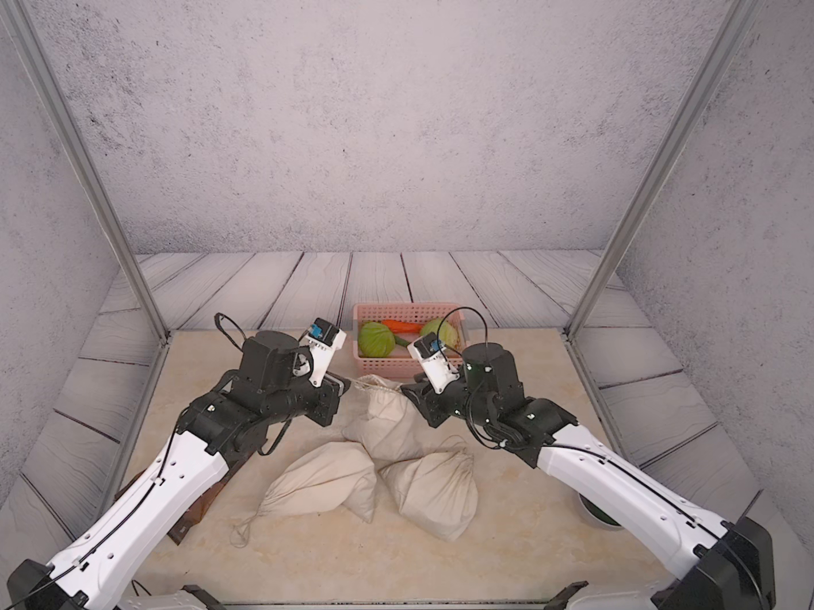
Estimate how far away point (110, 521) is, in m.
0.428
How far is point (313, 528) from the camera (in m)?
0.878
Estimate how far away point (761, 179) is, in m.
0.700
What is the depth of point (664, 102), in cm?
83.2
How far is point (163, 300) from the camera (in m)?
1.190
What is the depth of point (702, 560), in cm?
40.9
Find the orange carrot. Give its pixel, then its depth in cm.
(394, 325), 123.1 cm
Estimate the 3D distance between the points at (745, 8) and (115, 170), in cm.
116.9
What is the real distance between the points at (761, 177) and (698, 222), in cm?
13.1
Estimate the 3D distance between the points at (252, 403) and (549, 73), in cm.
80.2
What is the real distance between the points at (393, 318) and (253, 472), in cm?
57.2
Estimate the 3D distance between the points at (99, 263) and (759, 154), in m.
1.269
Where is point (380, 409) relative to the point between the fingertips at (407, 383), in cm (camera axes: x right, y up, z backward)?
-5.0, -4.7, 0.8
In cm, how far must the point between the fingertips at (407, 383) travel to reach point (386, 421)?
8.1
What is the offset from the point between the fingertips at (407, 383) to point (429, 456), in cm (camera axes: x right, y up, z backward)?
5.5, -15.0, -7.8
